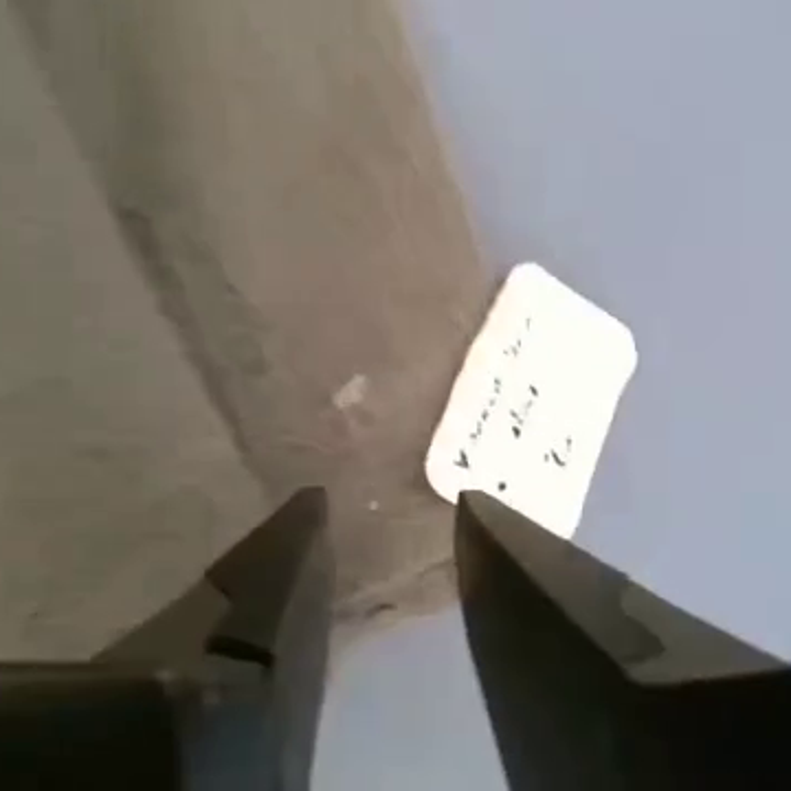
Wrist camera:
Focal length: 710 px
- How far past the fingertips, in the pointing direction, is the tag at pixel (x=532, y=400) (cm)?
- 4.6 centimeters along the approach axis.
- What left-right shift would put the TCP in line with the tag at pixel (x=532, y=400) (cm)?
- Roughly 3.4 centimeters to the right.
